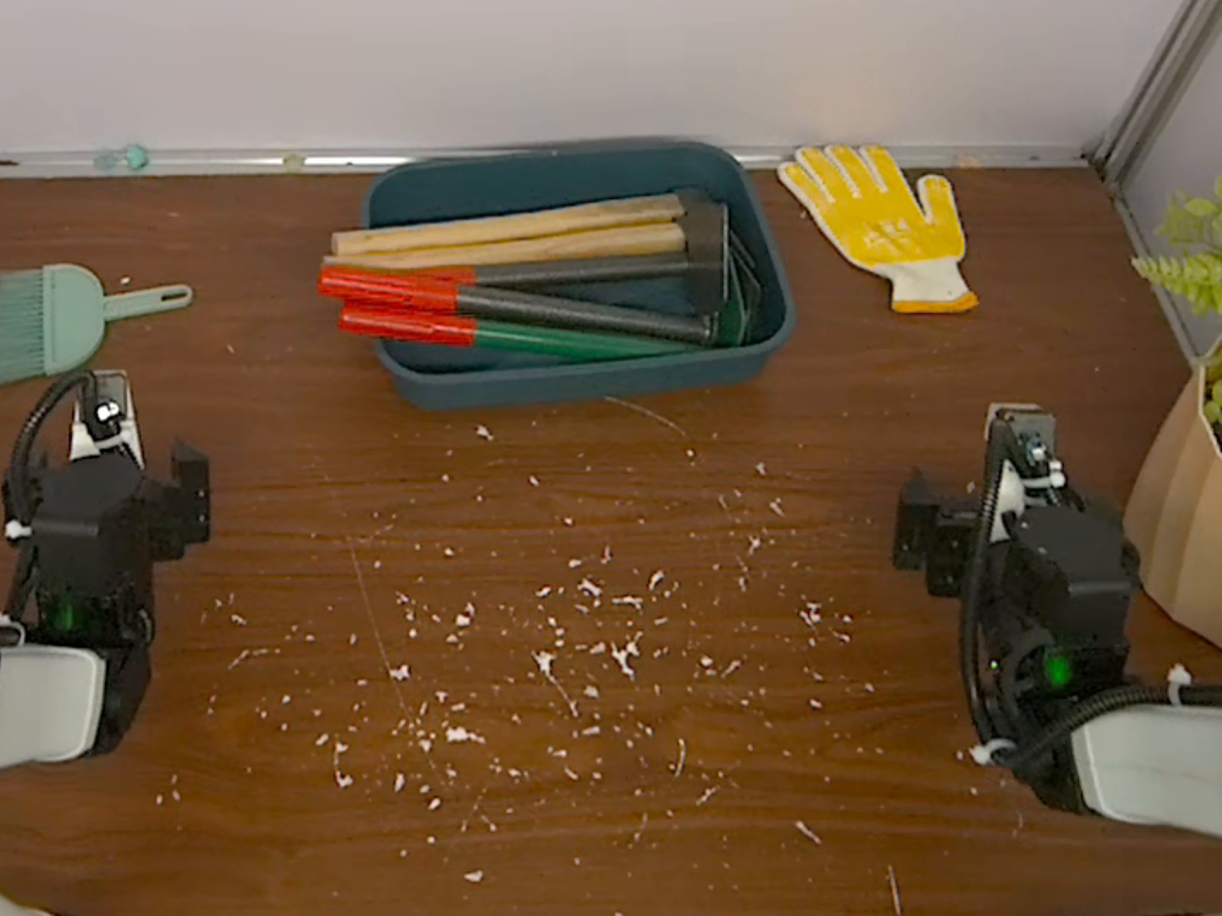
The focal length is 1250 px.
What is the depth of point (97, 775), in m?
0.86
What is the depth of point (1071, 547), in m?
0.71
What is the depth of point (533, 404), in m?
1.06
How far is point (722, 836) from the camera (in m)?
0.83
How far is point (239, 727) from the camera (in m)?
0.88
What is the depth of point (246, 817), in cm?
84.8
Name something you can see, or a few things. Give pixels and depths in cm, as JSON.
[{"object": "green tool red grip", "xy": [384, 327], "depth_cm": 99.5}, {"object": "wooden handle small hoe", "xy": [702, 231], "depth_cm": 113.5}]
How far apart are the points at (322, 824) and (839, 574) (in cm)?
42.6
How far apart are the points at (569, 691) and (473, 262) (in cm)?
36.5
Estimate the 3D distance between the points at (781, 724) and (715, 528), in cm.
15.6
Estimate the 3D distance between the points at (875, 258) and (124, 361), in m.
0.69
